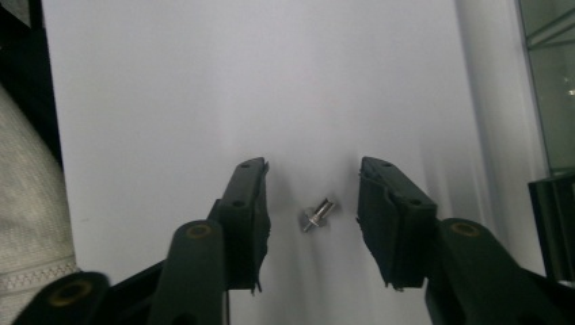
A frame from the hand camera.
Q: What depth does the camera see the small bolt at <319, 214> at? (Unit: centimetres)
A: Roughly 10.3 centimetres from the viewpoint.
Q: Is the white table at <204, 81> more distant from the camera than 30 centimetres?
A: no
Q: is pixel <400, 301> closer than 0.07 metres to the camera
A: no
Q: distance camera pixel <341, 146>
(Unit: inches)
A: I'd say 4.3 inches.
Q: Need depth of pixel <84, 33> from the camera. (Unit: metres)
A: Somewhere near 0.115 metres.
